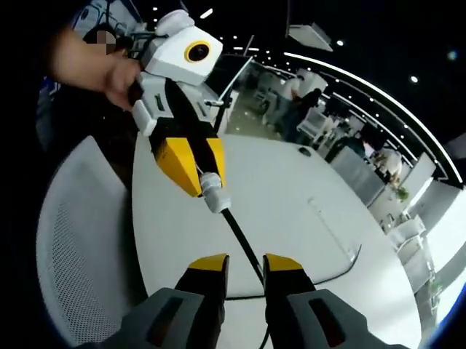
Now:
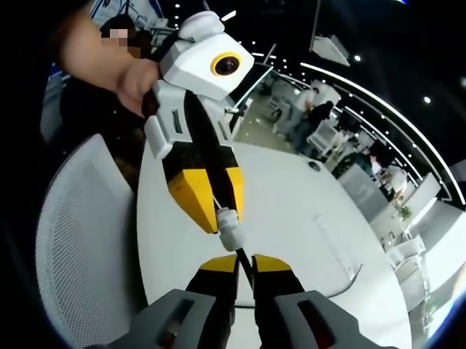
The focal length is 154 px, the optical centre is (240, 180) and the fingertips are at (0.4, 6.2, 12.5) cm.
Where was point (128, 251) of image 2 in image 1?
[126, 247]
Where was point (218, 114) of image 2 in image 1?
[196, 97]
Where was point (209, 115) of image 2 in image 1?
[188, 97]
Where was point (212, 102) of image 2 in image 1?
[191, 87]
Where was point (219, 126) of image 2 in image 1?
[198, 106]
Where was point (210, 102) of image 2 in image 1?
[189, 87]
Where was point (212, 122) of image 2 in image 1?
[191, 102]
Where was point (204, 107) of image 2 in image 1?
[183, 91]
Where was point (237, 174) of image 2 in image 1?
[218, 144]
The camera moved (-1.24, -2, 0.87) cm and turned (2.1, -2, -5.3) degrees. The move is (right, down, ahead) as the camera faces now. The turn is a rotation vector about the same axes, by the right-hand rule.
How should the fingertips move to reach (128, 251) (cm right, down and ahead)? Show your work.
In image 1: (126, 247)
Lens distortion: too large to triangulate
Depth ≈ 22.2 cm
Right of the camera ≈ -22.3 cm
Down from the camera ≈ 14.3 cm
Offset = (right, down, depth) - fingertips = (-22.3, 14.3, 22.2) - (0.4, 6.2, 12.5) = (-22.7, 8.1, 9.7) cm
Between the fingers? no
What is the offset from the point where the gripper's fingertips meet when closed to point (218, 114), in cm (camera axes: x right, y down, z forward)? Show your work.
In image 1: (196, 97)
Lens distortion: too large to triangulate
Depth ≈ 14.5 cm
Right of the camera ≈ -2.3 cm
Down from the camera ≈ -6.7 cm
Offset = (right, down, depth) - fingertips = (-2.3, -6.7, 14.5) - (0.4, 6.2, 12.5) = (-2.7, -12.9, 2.0) cm
Between the fingers? no
